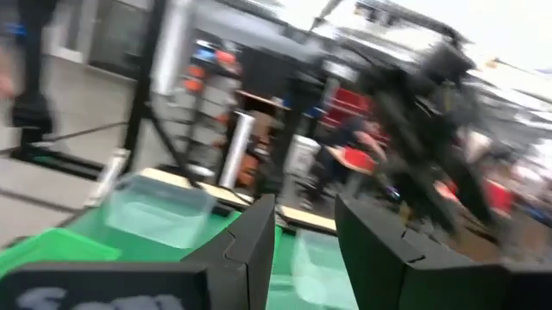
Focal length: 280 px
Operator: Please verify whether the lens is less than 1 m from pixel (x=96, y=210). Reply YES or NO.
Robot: YES
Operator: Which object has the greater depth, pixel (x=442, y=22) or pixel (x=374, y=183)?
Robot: pixel (x=442, y=22)
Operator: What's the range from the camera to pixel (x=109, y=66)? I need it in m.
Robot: 4.5
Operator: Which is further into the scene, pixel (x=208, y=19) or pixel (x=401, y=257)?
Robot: pixel (x=208, y=19)
